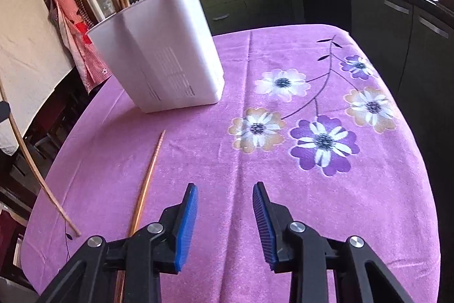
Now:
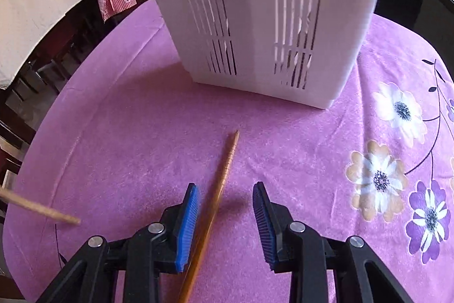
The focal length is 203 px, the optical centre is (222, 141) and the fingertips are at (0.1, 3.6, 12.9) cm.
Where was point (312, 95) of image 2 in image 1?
[202, 97]
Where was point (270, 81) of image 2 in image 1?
[177, 98]
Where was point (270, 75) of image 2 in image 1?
[176, 95]
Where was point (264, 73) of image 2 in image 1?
[173, 94]
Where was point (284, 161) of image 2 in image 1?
[189, 136]
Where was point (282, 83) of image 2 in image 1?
[183, 96]
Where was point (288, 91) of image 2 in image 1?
[189, 100]
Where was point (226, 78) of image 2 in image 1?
[158, 105]
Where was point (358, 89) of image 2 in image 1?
[243, 84]
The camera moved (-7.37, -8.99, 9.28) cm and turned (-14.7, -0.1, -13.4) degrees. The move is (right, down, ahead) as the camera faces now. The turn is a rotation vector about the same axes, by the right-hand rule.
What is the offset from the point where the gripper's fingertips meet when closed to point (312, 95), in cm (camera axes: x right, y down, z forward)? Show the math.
Same point in image 1: (202, 97)
Lens distortion: too large to triangulate
Depth by eye ≈ 14.2 cm
Right of the camera ≈ 6.8 cm
Down from the camera ≈ -3.5 cm
From the fingertips = (right, down, depth) - fingertips = (6.8, -3.5, 14.2) - (0.1, 3.6, 12.9) = (6.7, -7.1, 1.3) cm
Between the fingers? no
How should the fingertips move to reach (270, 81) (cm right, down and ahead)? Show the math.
Same point in image 1: (177, 98)
Lens distortion: small
With the camera's turn undone = (177, 98) rotated by (14.7, 0.1, 13.4) degrees = (192, 29)
Disparity in x = 192 - 270 = -78 px
Pixels from centre = 192 - 222 = -30 px
Depth = (focal length * move right - pixels from centre * move ahead) / disparity = (203 * (-7.37) - (-30) * 9.28) / (-78) = (-1496.11 - (-278.4)) / (-78) = -1217.71 / (-78) = 15.6 cm
Right of the camera ≈ 3.8 cm
Down from the camera ≈ -4.8 cm
From the fingertips = (right, down, depth) - fingertips = (3.8, -4.8, 15.6) - (0.1, 3.6, 12.9) = (3.7, -8.4, 2.7) cm
Between the fingers? no
